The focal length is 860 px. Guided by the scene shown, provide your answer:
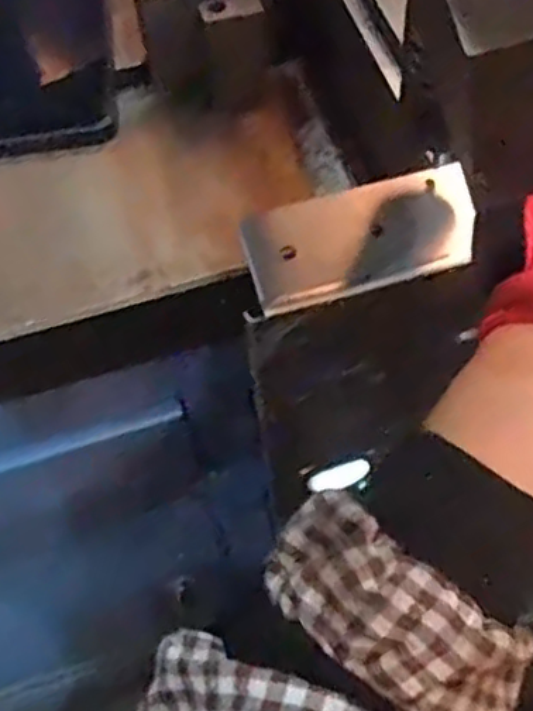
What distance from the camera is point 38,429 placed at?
506mm

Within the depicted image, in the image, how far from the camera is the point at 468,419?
26.7 centimetres

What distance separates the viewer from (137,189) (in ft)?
1.460

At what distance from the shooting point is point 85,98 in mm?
475

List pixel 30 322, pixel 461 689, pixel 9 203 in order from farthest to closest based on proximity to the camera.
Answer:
pixel 9 203
pixel 30 322
pixel 461 689

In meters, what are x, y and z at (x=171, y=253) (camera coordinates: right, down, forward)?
(-0.047, -0.051, 0.421)

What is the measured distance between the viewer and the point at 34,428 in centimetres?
50.5

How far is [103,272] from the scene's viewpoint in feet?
1.374

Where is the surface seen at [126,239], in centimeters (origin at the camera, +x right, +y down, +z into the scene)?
(-7.0, -5.8, 42.9)

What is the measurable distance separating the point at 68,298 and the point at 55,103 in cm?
13.1

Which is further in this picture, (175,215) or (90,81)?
(90,81)

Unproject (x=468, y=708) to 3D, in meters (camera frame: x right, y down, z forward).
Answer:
(0.058, 0.100, 0.249)

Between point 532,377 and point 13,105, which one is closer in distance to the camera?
point 532,377

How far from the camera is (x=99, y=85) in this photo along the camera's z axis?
477mm

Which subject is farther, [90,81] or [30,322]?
[90,81]

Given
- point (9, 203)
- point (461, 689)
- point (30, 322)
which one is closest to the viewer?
point (461, 689)

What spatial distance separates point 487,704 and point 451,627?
0.117ft

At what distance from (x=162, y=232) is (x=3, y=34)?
17.7cm

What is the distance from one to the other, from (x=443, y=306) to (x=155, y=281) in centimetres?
14.5

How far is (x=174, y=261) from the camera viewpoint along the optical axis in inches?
16.45

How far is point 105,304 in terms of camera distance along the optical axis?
16.00 inches

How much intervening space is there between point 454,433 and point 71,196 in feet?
0.864
